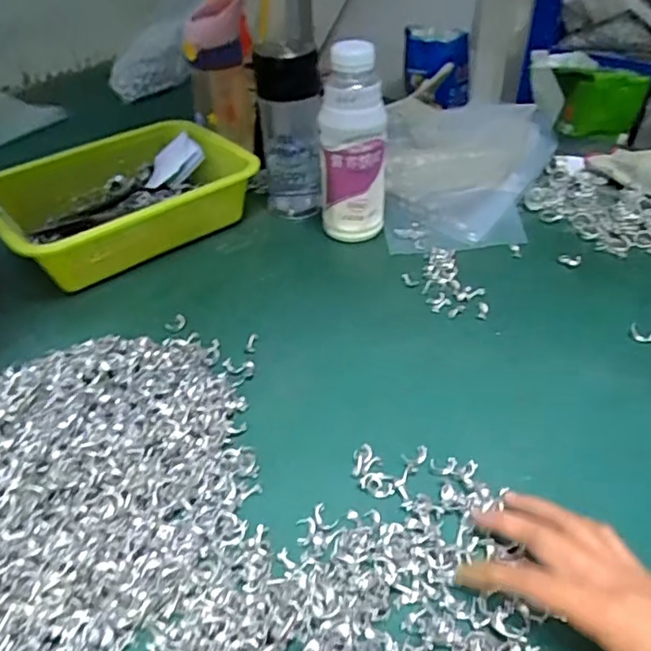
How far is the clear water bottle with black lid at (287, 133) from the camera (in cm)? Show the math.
Edge pixels: (285, 56), (302, 218)
Physical span ≈ 17.5 cm
Span in pixels = √((302 - 285)² + (218 - 56)²) = 163 px
Focal length ≈ 570 px
Distance = focal length · physical span / span in pixels = 570 · 17.5 / 163 = 61.2 cm
